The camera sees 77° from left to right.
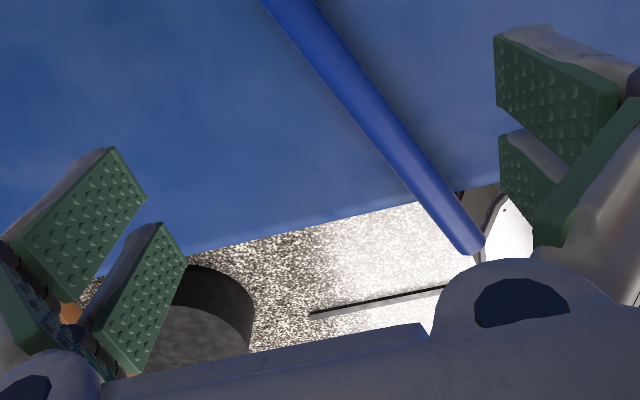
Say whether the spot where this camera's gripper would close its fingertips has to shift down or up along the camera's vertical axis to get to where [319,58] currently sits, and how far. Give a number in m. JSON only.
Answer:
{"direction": "up", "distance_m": 0.043}

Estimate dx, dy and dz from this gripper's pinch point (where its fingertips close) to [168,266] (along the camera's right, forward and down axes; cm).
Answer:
(-5.0, 0.8, 3.3)

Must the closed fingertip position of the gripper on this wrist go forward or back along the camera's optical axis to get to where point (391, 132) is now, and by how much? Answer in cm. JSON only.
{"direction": "forward", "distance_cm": 4.0}

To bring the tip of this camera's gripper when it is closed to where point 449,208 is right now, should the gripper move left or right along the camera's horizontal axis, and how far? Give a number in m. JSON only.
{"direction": "right", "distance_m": 0.063}

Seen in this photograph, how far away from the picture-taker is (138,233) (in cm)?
13.4

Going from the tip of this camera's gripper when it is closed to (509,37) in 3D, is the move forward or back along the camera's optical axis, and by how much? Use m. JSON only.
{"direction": "back", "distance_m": 0.028}

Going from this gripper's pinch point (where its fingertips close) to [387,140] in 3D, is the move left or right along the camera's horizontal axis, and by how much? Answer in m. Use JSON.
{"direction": "right", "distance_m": 0.030}

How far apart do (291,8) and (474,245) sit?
139mm

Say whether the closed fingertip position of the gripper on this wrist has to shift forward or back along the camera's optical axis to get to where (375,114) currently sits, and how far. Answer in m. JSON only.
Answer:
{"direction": "forward", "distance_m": 0.035}

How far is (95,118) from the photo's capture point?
0.181 metres

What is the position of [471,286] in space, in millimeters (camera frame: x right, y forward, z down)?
(16, 42, 9)

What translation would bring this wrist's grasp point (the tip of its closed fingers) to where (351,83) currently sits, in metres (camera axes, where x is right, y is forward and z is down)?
(0.014, 0.028, -0.035)

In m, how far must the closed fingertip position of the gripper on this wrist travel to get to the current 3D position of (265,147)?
0.067

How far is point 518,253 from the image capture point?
1007mm

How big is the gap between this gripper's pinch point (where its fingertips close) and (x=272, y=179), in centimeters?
7.3

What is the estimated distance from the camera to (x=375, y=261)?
4.475ft

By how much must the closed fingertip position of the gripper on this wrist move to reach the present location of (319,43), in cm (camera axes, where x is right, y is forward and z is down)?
(0.1, 2.0, -4.7)

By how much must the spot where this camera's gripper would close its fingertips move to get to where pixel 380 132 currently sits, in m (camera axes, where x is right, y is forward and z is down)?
(0.027, 0.040, -0.018)
